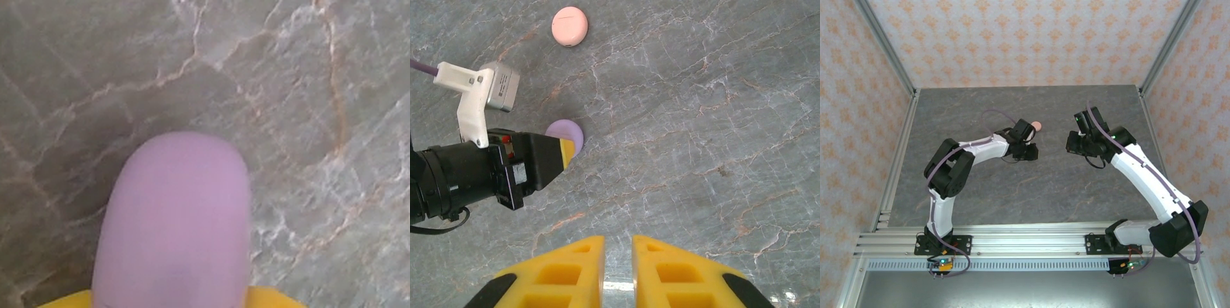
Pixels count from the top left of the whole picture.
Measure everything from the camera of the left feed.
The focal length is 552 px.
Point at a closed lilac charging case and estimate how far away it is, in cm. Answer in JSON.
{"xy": [172, 265], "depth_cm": 6.6}
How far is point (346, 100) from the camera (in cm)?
12.7
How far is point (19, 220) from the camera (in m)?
0.10
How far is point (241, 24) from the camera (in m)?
0.11
